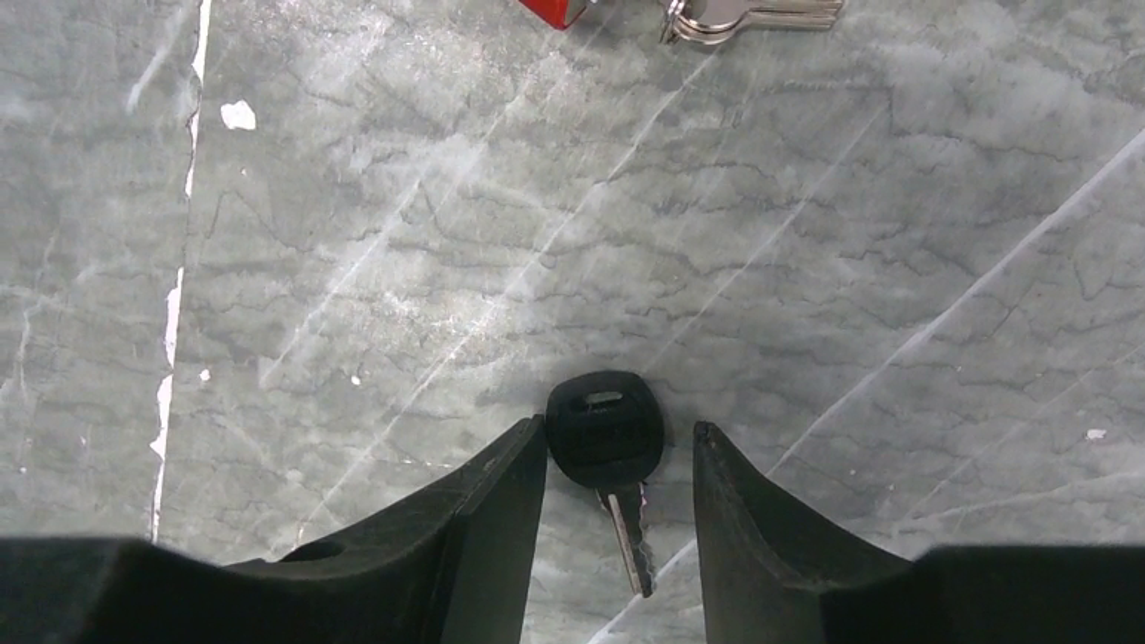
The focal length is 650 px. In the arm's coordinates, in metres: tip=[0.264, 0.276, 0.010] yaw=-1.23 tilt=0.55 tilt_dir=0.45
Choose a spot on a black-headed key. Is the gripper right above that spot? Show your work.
Black-headed key: pixel (604, 416)
Spot straight below the gripper: (615, 434)
Gap right in the image: about -0.002 m
Gap up in the image: about 0.006 m
Image right, in the arm's axes = (cos(yaw), sin(yaw)) = (cos(-1.23), sin(-1.23)) = (0.334, -0.942)
Image up, in the arm's axes = (-sin(yaw), cos(yaw)) = (0.942, 0.334)
Move = gap right * image right + gap up * image up = -0.002 * (0.334, -0.942) + 0.006 * (0.942, 0.334) = (0.005, 0.004) m
Goal = tip + move = (0.264, 0.276) + (0.005, 0.004) = (0.269, 0.280) m
Length of the move = sqrt(0.005^2 + 0.004^2) = 0.006 m
Lined up (within 0.02 m)? 0.006 < 0.02, so yes
